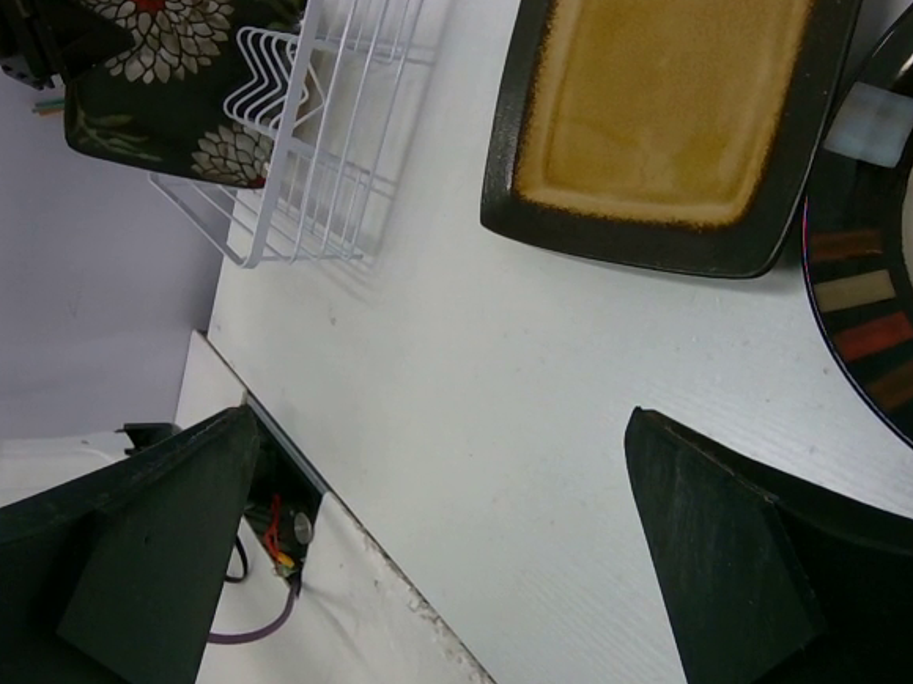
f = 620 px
the round dark-rimmed plate at 874,220 left or right of hand: Right.
gap fingertips the square black-amber plate at 742,249: 19 cm.
the round dark-rimmed plate at 874,220 depth from viewpoint: 24 cm.
